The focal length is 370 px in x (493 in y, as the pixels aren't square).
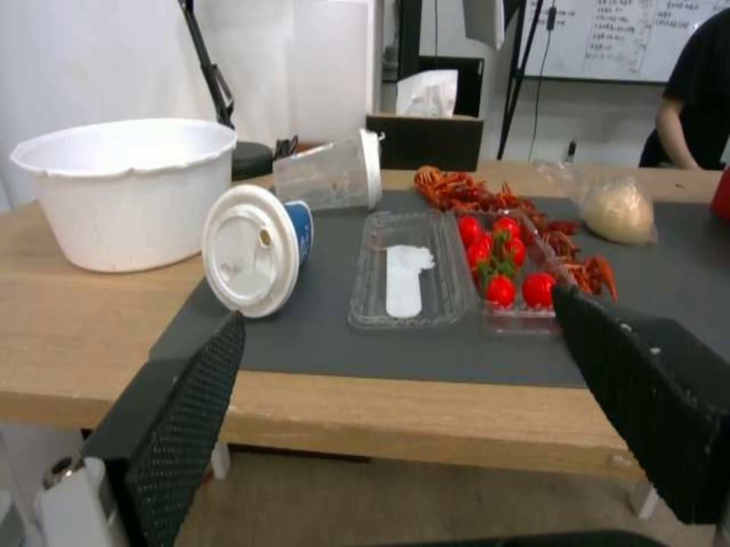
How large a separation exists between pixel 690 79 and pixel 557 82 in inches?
42.97

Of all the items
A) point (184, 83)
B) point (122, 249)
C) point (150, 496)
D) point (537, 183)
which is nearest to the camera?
point (150, 496)

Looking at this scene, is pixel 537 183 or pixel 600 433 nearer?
pixel 600 433

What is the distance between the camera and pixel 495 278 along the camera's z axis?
0.35 metres

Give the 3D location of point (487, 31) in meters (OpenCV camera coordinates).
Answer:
(0.431, -0.642, 1.284)

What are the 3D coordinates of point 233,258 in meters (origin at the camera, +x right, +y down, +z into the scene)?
(-0.113, -0.013, 0.325)

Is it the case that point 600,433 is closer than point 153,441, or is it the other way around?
point 153,441

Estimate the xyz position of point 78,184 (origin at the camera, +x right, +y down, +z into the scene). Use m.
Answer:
(-0.271, -0.067, 0.352)

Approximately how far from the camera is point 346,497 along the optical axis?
111.6 cm

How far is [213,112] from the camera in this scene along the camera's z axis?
0.85 m

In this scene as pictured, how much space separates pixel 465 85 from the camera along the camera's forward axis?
2.60 metres

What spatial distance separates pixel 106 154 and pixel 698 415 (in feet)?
2.03

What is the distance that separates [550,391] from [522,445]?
5.4cm

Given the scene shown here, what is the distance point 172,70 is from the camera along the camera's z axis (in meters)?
0.82

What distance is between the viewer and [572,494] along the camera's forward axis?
3.754 ft

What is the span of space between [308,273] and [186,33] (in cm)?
63.6

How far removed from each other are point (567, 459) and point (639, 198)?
371mm

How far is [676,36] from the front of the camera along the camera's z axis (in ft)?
7.59

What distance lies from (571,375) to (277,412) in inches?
9.02

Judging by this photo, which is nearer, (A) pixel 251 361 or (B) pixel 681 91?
(A) pixel 251 361

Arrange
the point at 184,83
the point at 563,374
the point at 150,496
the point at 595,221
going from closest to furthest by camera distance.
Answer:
the point at 150,496 → the point at 563,374 → the point at 595,221 → the point at 184,83

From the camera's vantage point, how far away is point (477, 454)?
0.825 feet

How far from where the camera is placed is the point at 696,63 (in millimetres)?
1578
